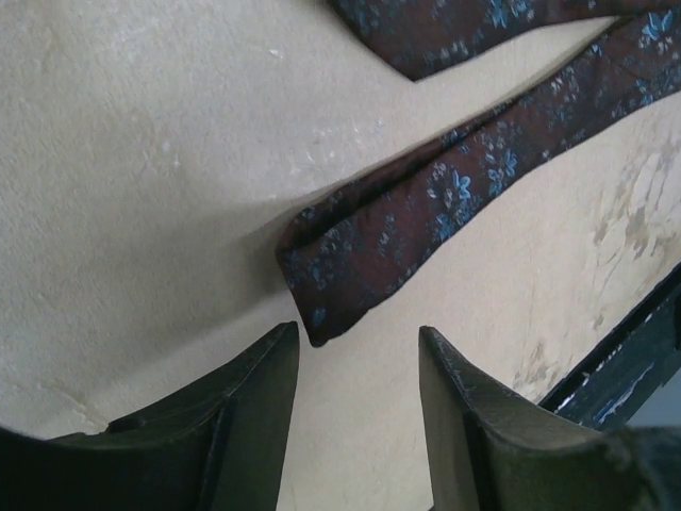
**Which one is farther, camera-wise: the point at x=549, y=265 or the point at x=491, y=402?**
point at x=549, y=265

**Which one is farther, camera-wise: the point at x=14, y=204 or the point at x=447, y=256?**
point at x=447, y=256

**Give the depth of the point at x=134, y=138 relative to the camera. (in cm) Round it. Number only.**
13

